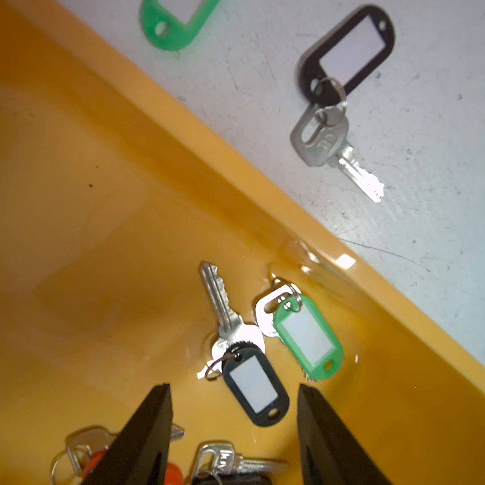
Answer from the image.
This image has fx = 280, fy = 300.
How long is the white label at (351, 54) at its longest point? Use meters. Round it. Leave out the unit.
0.03
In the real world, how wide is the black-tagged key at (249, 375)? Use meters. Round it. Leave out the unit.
0.02
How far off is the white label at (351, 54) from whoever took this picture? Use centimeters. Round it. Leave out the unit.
12
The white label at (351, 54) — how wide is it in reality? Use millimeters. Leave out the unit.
14
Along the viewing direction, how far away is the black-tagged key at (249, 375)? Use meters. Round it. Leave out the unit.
0.13
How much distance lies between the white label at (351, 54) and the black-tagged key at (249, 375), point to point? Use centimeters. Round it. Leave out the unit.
14
